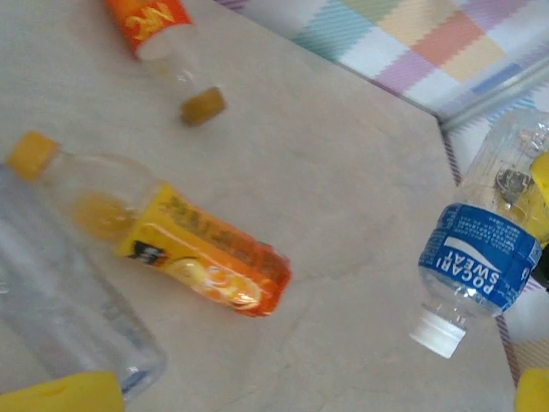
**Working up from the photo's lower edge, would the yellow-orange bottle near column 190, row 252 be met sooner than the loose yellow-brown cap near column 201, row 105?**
yes

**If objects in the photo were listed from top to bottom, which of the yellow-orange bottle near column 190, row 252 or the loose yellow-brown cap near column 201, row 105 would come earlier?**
the loose yellow-brown cap

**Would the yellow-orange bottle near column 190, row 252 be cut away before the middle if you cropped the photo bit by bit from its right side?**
no

